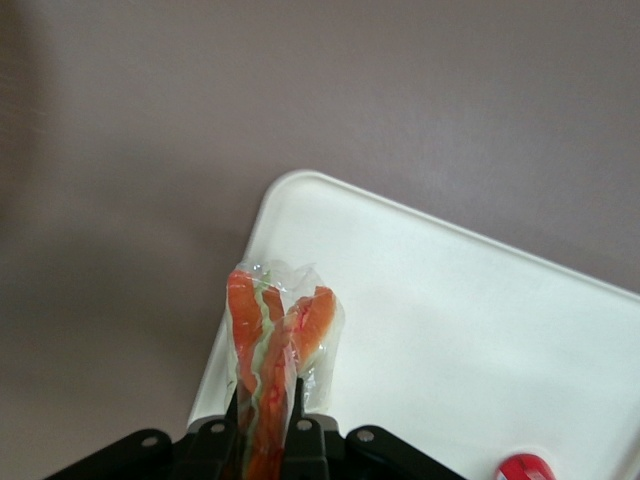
Q1. Need the farther of the spot at pixel (343, 440) and the spot at pixel (189, 300) from the camera.
(1) the spot at pixel (343, 440)
(2) the spot at pixel (189, 300)
A1. 2

Q2. Tell me the distance from the camera to the spot at pixel (428, 151).
(1) 0.66 metres
(2) 1.45 metres
(3) 0.30 metres
A2. 3

Q3. From the tray at (470, 331), how far is the spot at pixel (428, 151)?
(1) 0.10 metres
(2) 0.15 metres
(3) 0.25 metres
(4) 0.06 metres
A3. 2

